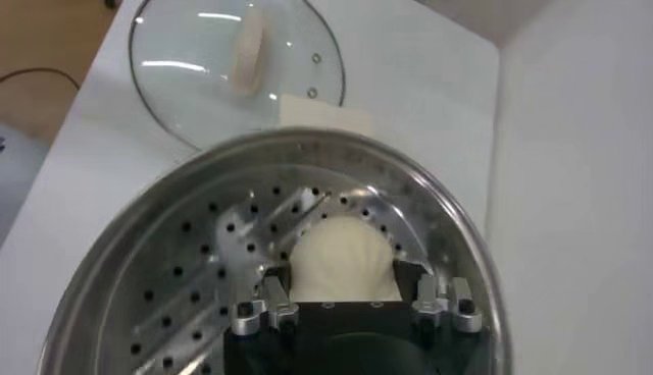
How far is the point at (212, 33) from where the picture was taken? 45.8 centimeters.
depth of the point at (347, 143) 24.8 centimeters.
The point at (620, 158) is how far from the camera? 40.4 centimeters.
